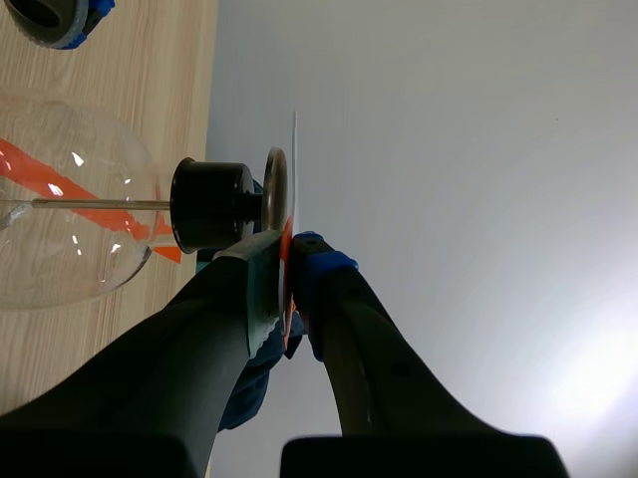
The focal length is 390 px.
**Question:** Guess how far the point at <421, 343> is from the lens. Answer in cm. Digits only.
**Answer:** 127.4

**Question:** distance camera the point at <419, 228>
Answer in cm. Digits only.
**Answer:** 105.3

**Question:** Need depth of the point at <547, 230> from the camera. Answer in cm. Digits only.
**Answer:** 106.1

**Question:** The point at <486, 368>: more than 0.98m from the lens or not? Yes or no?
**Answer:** yes

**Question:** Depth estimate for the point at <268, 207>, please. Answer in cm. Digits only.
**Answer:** 15.2

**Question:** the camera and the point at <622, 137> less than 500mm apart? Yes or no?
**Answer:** no

